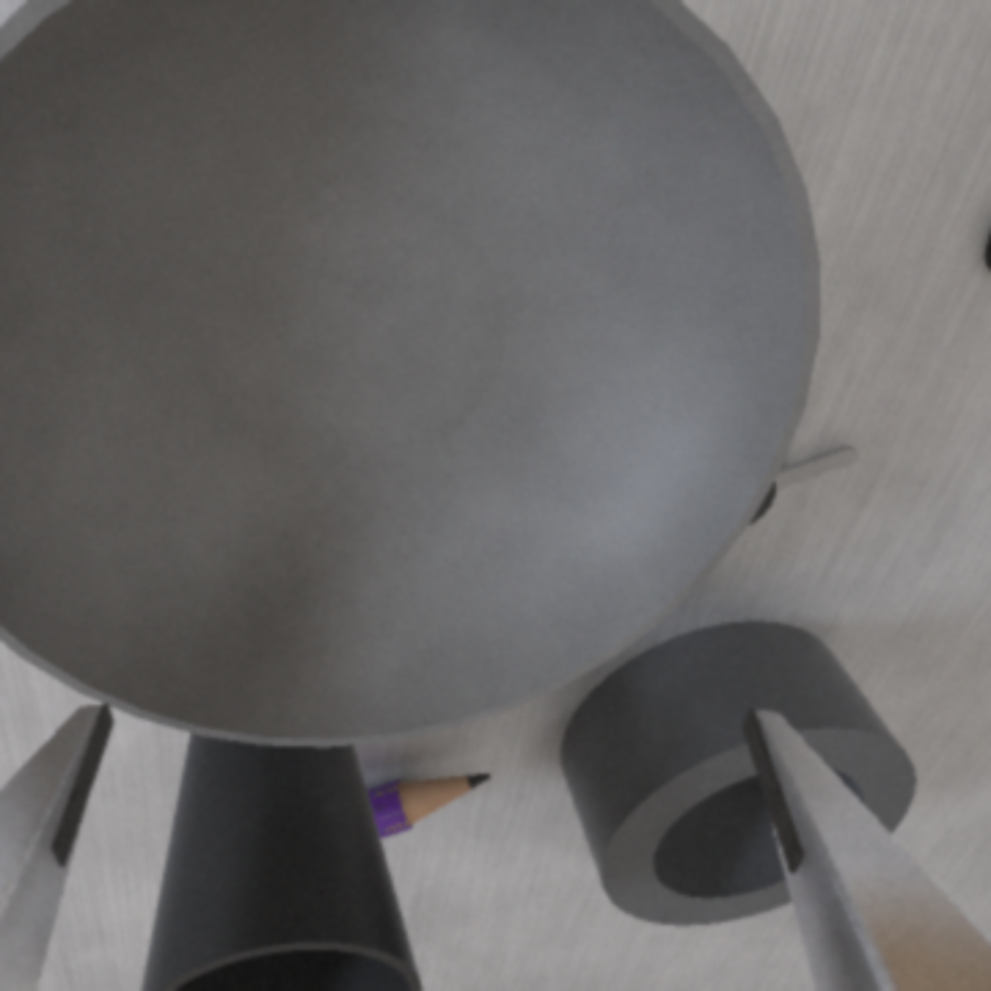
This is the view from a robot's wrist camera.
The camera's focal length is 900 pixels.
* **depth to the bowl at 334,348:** 22.2cm
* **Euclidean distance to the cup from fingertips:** 12.1cm
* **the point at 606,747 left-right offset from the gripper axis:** right 6.1cm
